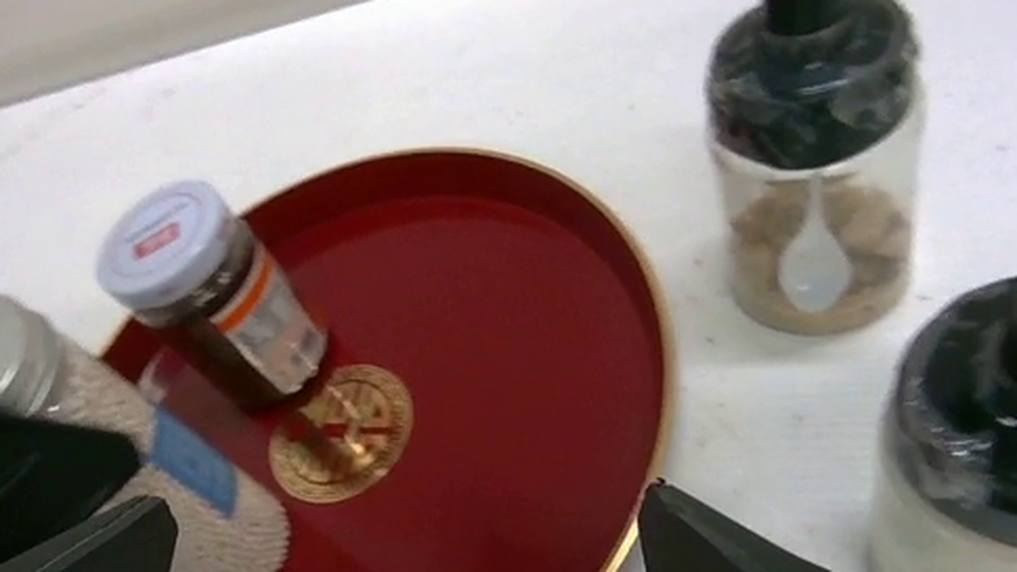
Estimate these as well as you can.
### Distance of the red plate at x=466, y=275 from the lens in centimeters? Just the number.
39

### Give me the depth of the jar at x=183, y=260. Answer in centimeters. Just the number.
32

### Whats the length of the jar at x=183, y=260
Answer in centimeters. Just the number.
11

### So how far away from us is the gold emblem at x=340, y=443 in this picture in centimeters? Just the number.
37

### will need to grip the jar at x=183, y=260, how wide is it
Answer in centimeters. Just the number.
6

